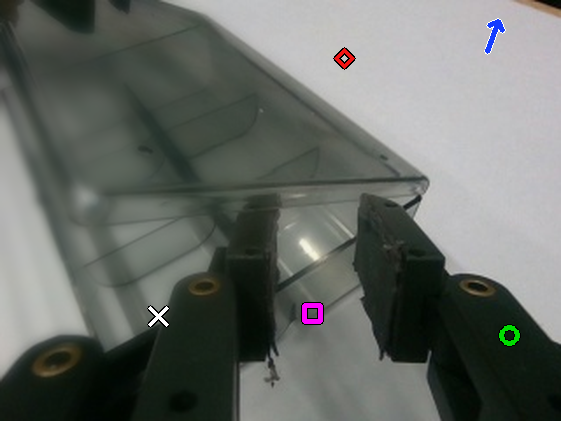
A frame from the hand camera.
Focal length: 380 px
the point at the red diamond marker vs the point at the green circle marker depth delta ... 23.8 centimetres
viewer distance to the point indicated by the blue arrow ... 33.5 centimetres
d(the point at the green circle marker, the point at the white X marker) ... 13.6 centimetres
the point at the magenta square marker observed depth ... 16.2 centimetres
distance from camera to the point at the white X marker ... 16.2 centimetres
